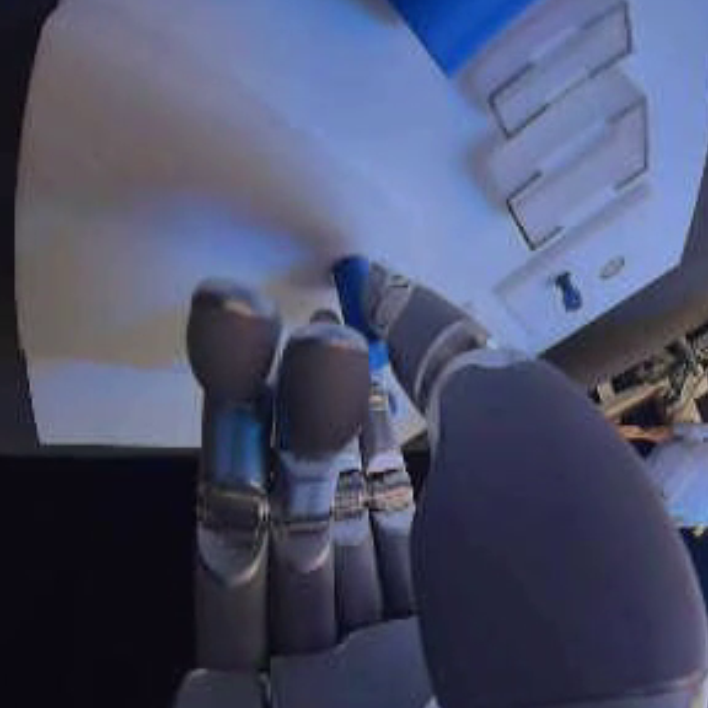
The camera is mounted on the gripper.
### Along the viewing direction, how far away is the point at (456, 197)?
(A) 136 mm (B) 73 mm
A

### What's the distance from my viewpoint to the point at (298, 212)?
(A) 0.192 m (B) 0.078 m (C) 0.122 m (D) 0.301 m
C

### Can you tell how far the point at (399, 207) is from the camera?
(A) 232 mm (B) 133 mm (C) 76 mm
B

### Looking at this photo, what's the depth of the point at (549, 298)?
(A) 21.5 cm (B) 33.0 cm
A

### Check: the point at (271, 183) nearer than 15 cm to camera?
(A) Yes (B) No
A

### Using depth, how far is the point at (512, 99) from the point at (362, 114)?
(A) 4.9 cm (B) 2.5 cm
A

